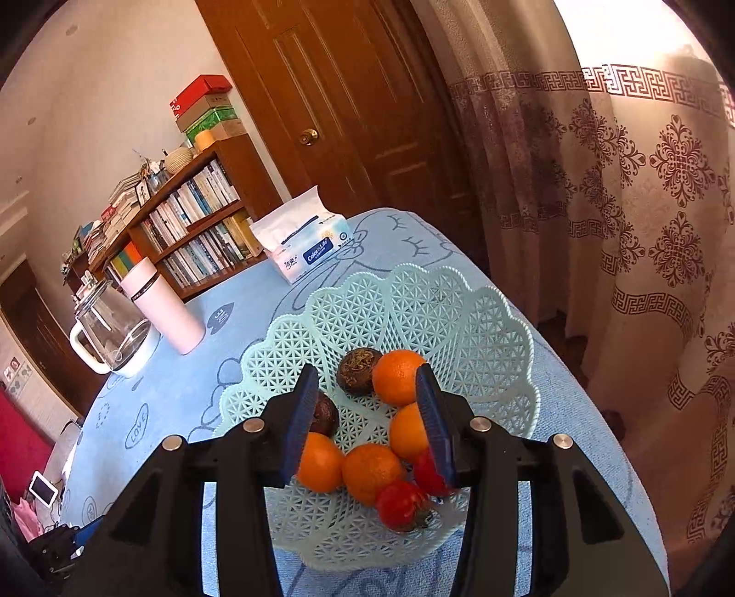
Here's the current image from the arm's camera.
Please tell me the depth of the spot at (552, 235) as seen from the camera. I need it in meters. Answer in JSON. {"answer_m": 0.689}
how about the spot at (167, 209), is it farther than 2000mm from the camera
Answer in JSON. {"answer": false}
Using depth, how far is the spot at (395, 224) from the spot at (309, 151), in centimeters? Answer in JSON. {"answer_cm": 85.2}
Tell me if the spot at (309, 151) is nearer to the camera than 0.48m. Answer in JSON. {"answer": false}
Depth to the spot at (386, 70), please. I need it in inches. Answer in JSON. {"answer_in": 32.1}
